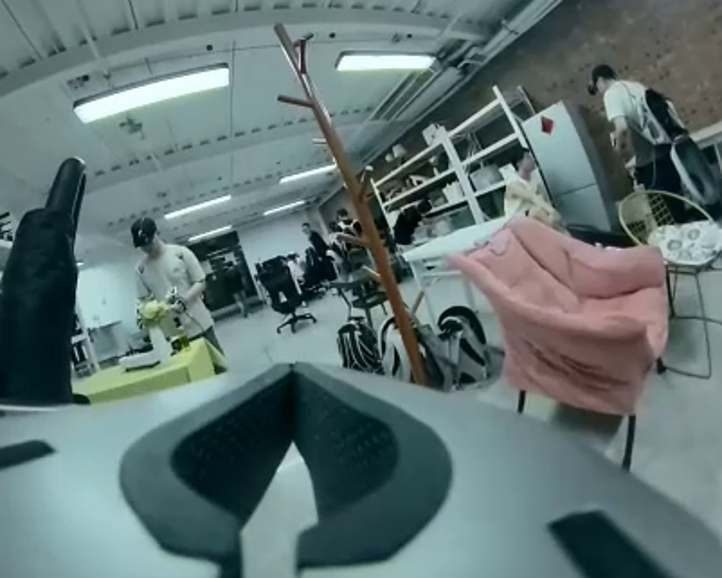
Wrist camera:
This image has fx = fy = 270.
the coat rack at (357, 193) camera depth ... 60.1 cm
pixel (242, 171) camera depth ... 388.9 cm
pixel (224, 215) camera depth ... 420.3 cm
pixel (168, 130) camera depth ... 202.1 cm
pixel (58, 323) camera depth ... 13.3 cm
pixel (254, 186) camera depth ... 425.9 cm
